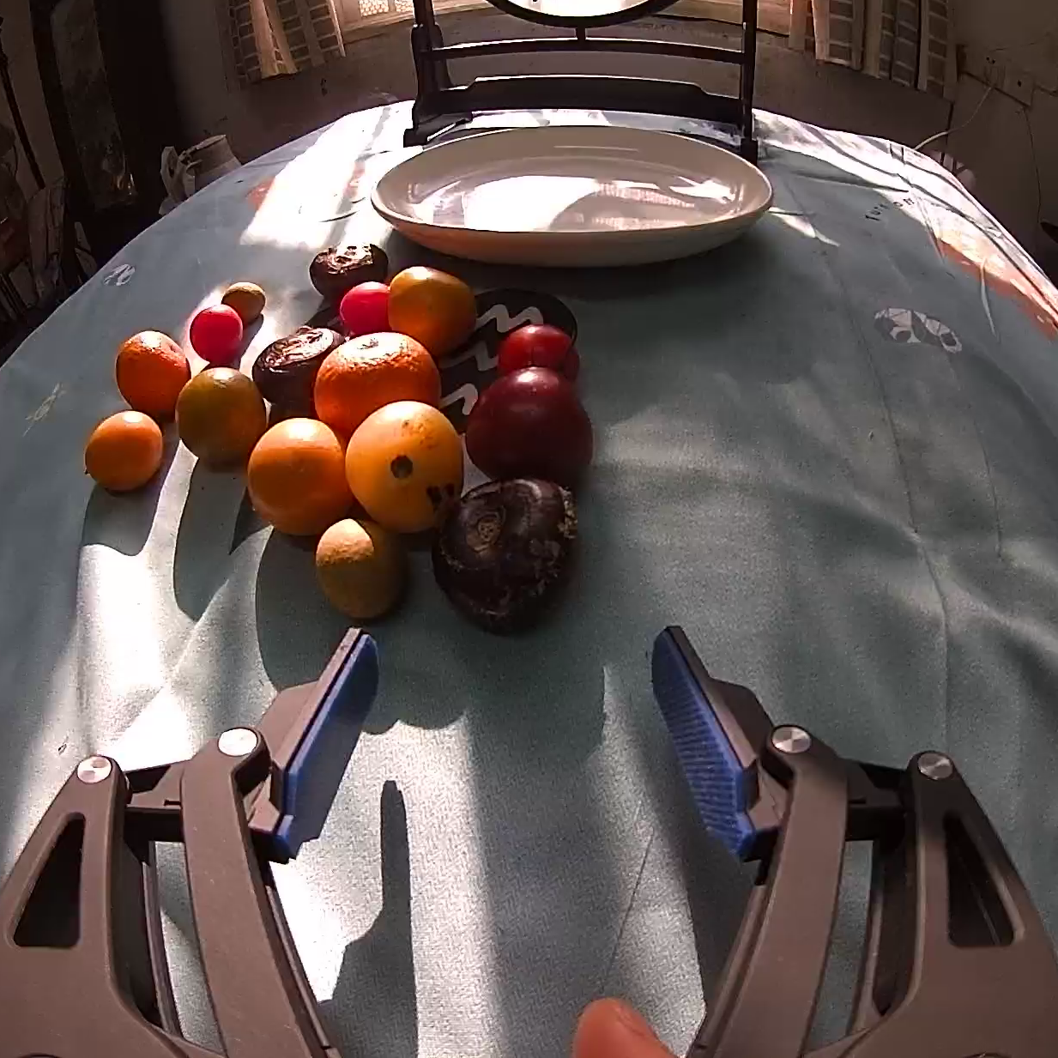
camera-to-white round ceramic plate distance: 317 millimetres
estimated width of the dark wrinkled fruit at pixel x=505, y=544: 36 millimetres
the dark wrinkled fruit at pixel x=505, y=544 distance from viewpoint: 134 millimetres
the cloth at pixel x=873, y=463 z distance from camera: 164 millimetres
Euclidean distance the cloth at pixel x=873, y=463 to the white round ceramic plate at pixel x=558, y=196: 269 millimetres
